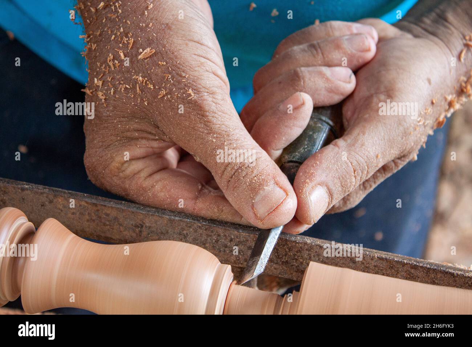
[request] Work out how far the chisel is from the camera's viewpoint. (Unit: cm) Tell me briefly.
[reply] 29.3 centimeters from the camera.
